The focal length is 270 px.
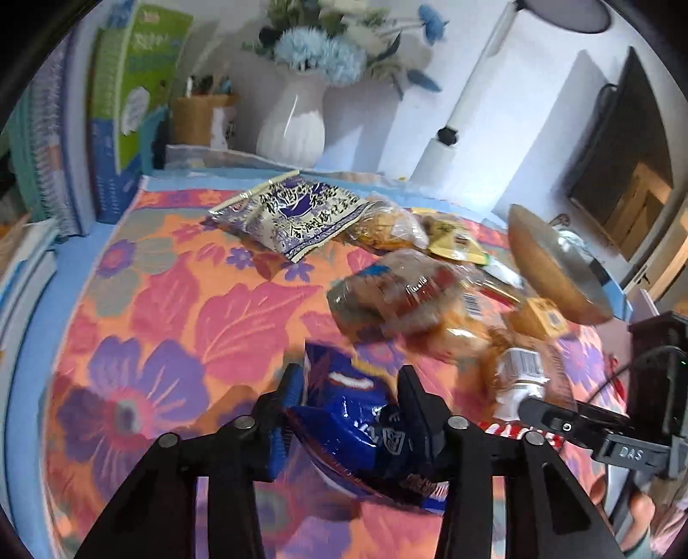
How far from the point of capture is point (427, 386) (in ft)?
0.614

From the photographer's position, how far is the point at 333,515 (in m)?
0.112

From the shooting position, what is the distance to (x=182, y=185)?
250 mm

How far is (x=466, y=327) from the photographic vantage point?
0.631ft

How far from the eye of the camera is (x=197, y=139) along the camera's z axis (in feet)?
0.817

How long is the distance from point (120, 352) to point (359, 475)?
0.537 ft

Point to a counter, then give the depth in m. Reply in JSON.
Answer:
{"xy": [142, 326], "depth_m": 0.144}

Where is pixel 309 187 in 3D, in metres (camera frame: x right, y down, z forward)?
(-0.033, -0.109, 0.232)

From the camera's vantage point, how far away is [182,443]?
0.066 metres

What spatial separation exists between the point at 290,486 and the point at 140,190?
329mm

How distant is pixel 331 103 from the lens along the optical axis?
32.2cm

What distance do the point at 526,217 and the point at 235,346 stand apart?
0.531m

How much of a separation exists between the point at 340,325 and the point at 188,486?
158mm

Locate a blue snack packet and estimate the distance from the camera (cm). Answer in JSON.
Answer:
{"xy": [344, 413], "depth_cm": 9.3}

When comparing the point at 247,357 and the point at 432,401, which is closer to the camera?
the point at 432,401

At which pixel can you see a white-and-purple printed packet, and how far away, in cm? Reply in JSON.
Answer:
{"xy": [297, 214], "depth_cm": 22.0}

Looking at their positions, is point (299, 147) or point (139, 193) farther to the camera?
point (299, 147)

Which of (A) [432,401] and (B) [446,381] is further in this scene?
(B) [446,381]

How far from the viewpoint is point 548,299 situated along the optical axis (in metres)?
0.299

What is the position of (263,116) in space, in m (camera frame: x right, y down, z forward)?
(-0.112, -0.257, 0.284)
